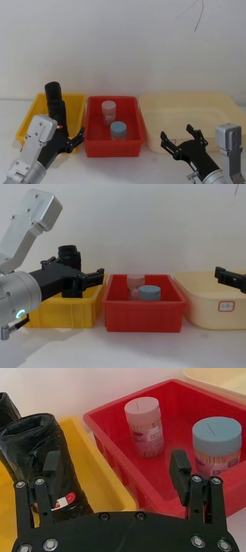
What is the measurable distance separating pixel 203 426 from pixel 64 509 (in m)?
0.187

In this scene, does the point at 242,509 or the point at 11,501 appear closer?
the point at 242,509

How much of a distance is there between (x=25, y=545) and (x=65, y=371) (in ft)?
1.296

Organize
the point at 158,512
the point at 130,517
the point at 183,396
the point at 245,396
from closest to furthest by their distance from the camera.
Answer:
the point at 130,517 → the point at 158,512 → the point at 245,396 → the point at 183,396

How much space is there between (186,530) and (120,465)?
212mm

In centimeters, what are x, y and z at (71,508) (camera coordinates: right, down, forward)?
(-4.9, 4.7, 24.3)

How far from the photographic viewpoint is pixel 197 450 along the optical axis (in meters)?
0.307

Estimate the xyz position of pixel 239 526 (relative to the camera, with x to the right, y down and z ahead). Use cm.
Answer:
(12.4, 7.1, 28.1)

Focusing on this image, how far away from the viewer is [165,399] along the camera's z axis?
47.8cm

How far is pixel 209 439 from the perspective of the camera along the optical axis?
0.282 meters

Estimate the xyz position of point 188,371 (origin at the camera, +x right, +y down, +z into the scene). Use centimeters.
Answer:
(13.2, -17.8, 49.8)

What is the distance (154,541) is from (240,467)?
0.187 meters

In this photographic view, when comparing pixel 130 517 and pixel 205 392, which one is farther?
pixel 205 392

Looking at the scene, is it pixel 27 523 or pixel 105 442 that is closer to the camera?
pixel 27 523

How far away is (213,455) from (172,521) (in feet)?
0.623

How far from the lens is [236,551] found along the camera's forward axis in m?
0.110

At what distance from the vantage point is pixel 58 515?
0.783 ft

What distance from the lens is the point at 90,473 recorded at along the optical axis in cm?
39.5

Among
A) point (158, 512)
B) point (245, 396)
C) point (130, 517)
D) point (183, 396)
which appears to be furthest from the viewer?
point (183, 396)

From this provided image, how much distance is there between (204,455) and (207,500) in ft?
0.519

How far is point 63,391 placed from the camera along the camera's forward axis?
18.16 inches

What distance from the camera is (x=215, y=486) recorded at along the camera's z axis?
0.152 meters

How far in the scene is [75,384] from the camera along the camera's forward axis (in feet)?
1.514
